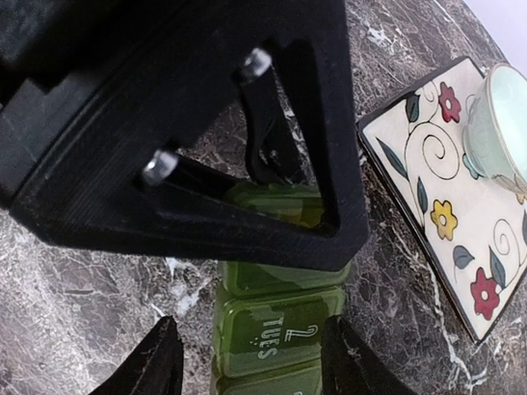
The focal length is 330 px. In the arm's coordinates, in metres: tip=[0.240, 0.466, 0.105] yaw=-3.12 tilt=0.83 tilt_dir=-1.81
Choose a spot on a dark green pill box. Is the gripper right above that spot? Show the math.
Dark green pill box: at (279, 318)
Spot straight below the gripper: (252, 332)
Offset right in the picture ≈ 0.005 m
Offset up in the picture ≈ 0.005 m
Picture right, in the arm's axes = (cos(yaw), sin(yaw)) = (cos(-3.12), sin(-3.12)) = (-1.000, -0.022)
Picture up, in the arm's axes = (-sin(yaw), cos(yaw)) = (0.022, -1.000)
Move = offset right · picture right + offset up · picture up = 0.005 · (-1.000, -0.022) + 0.005 · (0.022, -1.000) = (-0.005, -0.005) m
Goal = tip + move = (0.240, 0.466) + (-0.005, -0.005) = (0.235, 0.461) m
Length of the move = √((-0.005)² + (-0.005)²) = 0.007 m
Lined up (within 0.02 m)? 0.007 < 0.02, so yes
